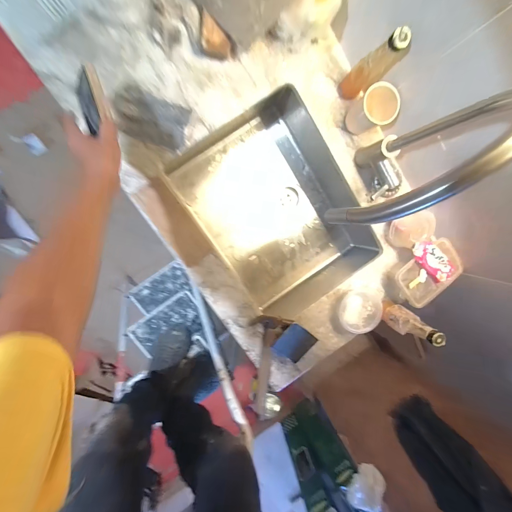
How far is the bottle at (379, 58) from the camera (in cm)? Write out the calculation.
Opposite edges: (339, 95), (411, 32)
Physical span ≈ 19.2 cm
Apparent span = √((411 − 339)² + (95 − 32)²) = 96 px
Focal length ≈ 260 px
Depth = focal length × physical span / apparent span = 260 × 19.2 / 96 = 52.0 cm
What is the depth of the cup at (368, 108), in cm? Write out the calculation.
Opposite edges: (349, 133), (397, 90)
Physical span ≈ 14.6 cm
Apparent span = √((397 − 349)² + (133 − 90)²) = 64 px
Depth = focal length × physical span / apparent span = 260 × 14.6 / 64 = 59.3 cm
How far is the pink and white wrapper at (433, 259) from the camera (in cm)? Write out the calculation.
Opposite edges: (416, 242), (450, 278)
Physical span ≈ 12.5 cm
Apparent span = √((450 − 416)² + (278 − 242)²) = 50 px
Depth = focal length × physical span / apparent span = 260 × 12.5 / 50 = 65.0 cm
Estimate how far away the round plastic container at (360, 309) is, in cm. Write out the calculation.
Opposite edges: (337, 312), (383, 312)
Physical span ≈ 12.3 cm
Apparent span = 383 − 337 = 46 px
Depth = focal length × physical span / apparent span = 260 × 12.3 / 46 = 69.5 cm
